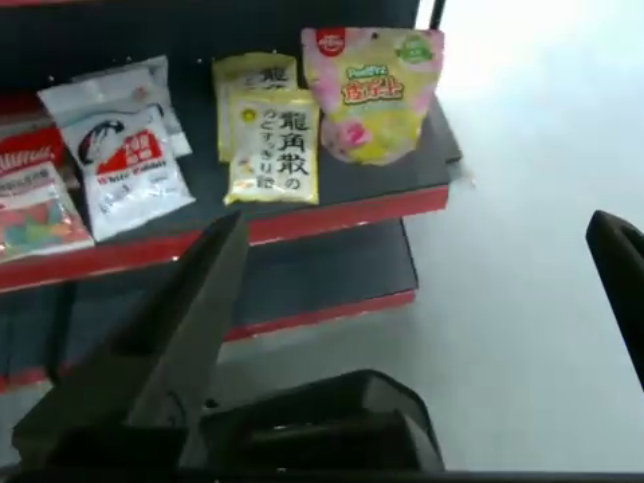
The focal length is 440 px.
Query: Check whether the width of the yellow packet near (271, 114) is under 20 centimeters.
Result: yep
